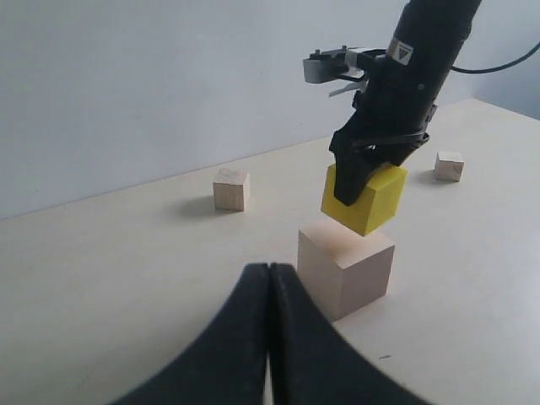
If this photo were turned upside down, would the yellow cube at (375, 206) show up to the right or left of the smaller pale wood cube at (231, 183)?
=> left
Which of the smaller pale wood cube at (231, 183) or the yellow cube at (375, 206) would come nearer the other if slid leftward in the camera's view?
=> the yellow cube
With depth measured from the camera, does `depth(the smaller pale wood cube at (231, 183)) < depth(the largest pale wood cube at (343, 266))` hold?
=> no
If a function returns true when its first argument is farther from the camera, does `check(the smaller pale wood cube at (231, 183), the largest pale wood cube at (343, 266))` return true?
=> yes
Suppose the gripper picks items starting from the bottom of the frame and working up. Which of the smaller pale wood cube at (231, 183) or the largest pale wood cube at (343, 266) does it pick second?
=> the smaller pale wood cube
